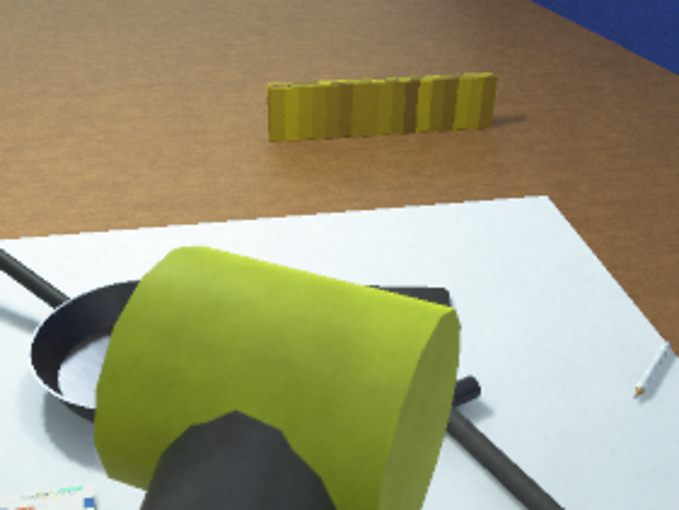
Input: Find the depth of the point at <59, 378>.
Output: Roughly 1.059 m from the viewpoint.
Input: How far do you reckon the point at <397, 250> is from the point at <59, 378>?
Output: Around 0.490 m.
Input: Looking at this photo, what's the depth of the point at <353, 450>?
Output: It's roughly 0.328 m from the lens.
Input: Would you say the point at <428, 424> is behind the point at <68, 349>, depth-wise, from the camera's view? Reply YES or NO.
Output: NO.
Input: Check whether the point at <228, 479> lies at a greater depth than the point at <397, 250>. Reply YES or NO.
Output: NO.
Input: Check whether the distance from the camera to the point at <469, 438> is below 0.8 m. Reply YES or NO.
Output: NO.
